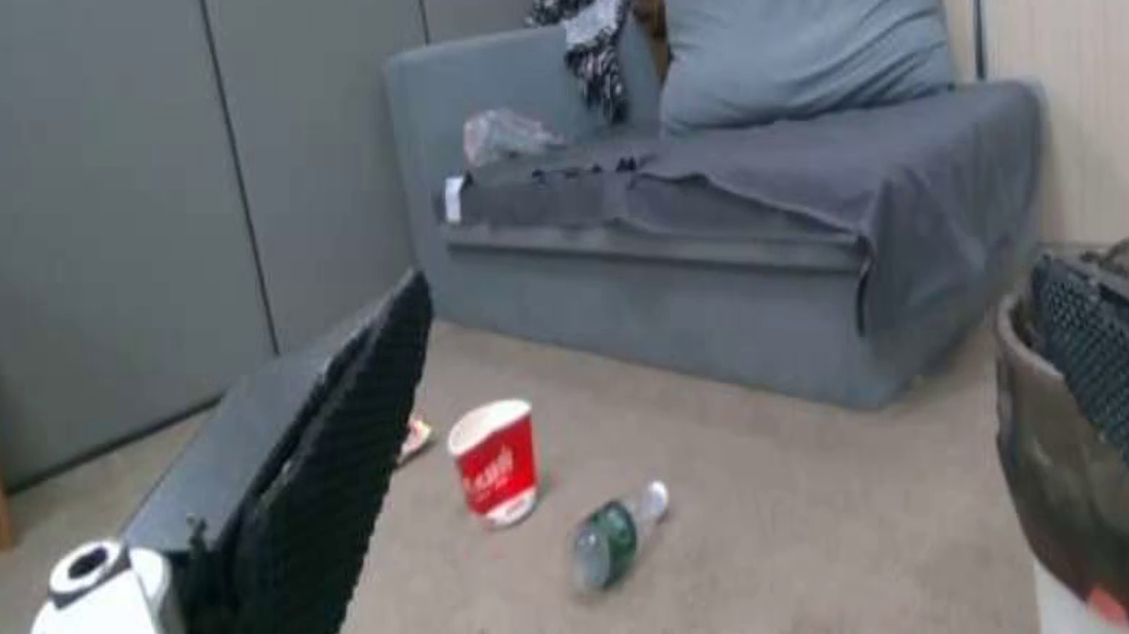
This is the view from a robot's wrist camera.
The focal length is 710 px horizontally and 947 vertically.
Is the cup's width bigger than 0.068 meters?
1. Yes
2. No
1
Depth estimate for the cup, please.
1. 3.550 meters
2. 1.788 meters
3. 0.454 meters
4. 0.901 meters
4
